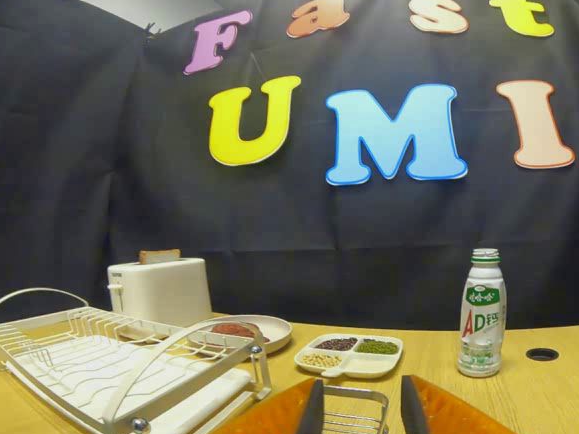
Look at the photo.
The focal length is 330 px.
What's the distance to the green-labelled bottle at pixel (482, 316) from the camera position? 33.9 centimetres
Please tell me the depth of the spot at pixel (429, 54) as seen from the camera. 75.7 centimetres
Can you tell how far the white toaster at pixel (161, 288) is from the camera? 60.1 centimetres
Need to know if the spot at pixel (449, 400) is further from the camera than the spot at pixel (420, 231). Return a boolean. false
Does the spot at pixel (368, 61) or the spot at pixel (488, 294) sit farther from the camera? the spot at pixel (368, 61)
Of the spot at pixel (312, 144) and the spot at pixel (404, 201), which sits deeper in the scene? the spot at pixel (312, 144)
